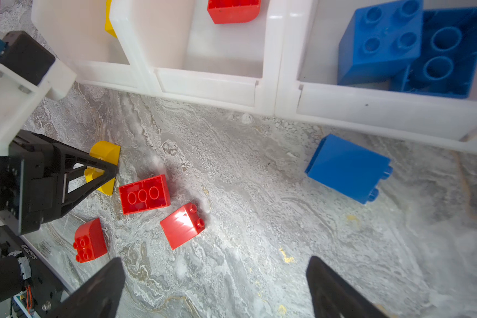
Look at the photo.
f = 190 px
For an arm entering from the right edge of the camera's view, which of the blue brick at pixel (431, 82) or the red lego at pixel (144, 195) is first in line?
The blue brick

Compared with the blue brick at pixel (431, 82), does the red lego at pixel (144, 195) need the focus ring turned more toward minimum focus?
No

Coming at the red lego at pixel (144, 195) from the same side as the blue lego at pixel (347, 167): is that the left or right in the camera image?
Right

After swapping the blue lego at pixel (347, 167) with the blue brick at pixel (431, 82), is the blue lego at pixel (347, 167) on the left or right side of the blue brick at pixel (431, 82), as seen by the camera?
Right

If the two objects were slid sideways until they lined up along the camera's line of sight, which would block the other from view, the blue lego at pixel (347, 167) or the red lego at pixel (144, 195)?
The blue lego

